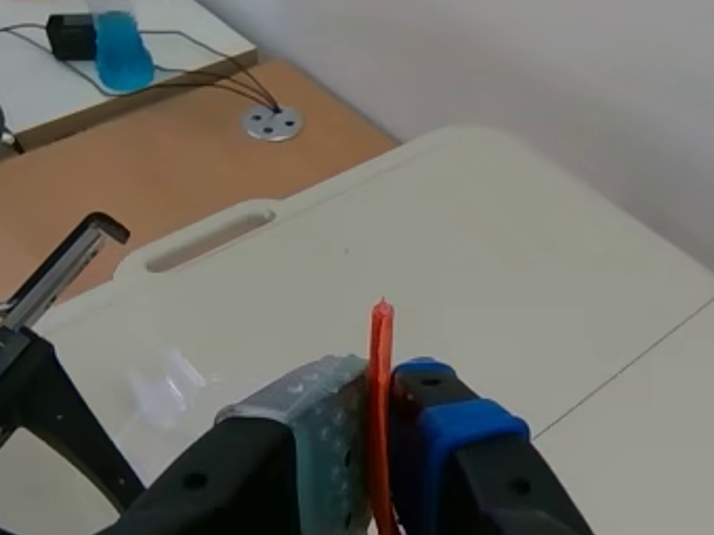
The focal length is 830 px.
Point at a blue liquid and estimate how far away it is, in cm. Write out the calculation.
Pixel: (124, 68)
Endpoints: (122, 13), (127, 90)
Size in pixels = √((127 - 122)² + (90 - 13)²) = 77 px
True size ≈ 9.2 cm
Depth = focal length · true size / size in pixels = 830 · 9.2 / 77 = 99.2 cm
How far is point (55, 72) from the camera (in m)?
1.048
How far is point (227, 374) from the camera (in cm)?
52.0
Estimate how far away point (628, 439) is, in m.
0.521
